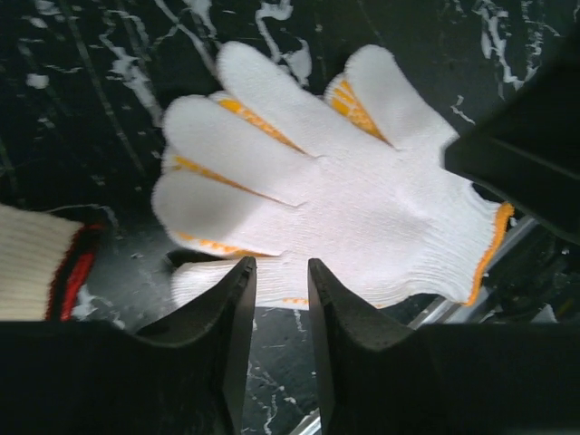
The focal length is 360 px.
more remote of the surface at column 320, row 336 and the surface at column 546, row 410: The surface at column 320, row 336
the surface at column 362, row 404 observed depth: 57 millimetres
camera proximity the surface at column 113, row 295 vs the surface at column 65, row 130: The surface at column 65, row 130
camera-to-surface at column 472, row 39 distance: 231 millimetres
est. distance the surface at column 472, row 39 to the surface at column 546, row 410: 263 millimetres
